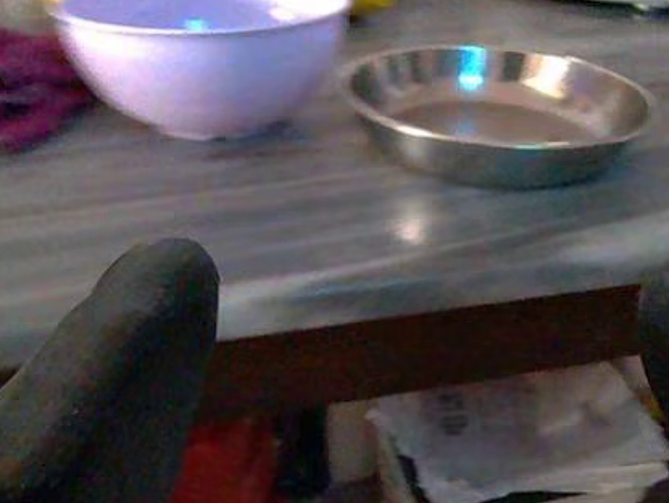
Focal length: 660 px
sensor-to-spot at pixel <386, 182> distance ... 295 mm
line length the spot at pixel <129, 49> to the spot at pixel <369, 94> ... 120 mm
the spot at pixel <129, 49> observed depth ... 282 mm
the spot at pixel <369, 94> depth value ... 341 mm
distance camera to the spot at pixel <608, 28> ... 564 mm
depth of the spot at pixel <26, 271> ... 237 mm
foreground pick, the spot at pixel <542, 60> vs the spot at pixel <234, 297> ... the spot at pixel <234, 297>
